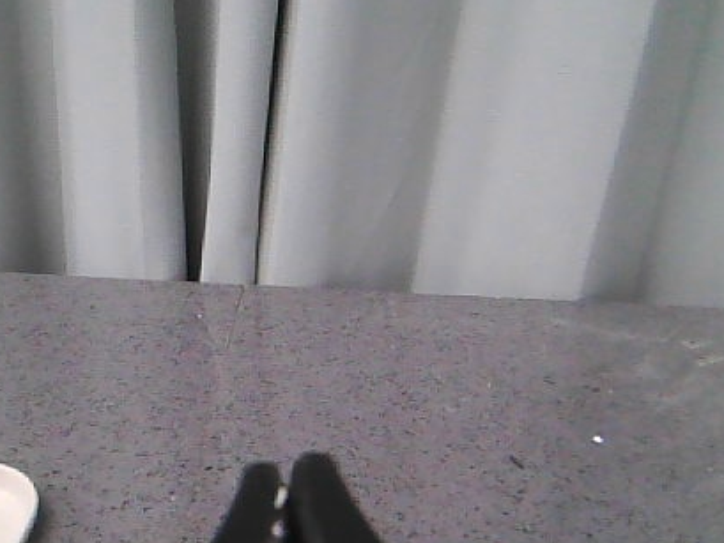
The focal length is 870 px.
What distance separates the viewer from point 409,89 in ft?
1.980

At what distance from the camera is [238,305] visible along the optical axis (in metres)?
0.603

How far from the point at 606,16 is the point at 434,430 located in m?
0.278

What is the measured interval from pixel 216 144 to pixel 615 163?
0.878 feet

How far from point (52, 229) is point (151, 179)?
108 mm

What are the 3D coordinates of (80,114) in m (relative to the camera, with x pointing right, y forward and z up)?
(-0.194, 0.589, 0.109)

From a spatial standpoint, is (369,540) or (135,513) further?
(135,513)

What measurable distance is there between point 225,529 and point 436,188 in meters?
0.563

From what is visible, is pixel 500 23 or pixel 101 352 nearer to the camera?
pixel 101 352

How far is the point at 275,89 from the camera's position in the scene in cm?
58.2

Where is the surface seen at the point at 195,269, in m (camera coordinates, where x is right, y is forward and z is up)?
(-0.125, 0.648, 0.001)

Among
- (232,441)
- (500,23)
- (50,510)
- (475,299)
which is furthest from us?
(475,299)

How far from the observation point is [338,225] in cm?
63.0

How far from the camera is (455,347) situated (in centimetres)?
57.3

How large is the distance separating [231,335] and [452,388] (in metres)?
0.147

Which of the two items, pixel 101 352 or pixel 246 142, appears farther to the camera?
pixel 246 142

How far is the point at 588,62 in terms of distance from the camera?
0.574m

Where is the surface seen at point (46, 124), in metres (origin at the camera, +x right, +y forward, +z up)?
(-0.226, 0.611, 0.105)

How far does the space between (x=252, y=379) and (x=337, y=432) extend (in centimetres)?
7.0

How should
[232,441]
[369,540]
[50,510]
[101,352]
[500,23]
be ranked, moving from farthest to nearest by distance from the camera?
[500,23]
[101,352]
[232,441]
[50,510]
[369,540]

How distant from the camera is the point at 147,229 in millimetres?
616

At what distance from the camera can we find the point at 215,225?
619 millimetres

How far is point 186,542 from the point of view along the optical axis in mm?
397
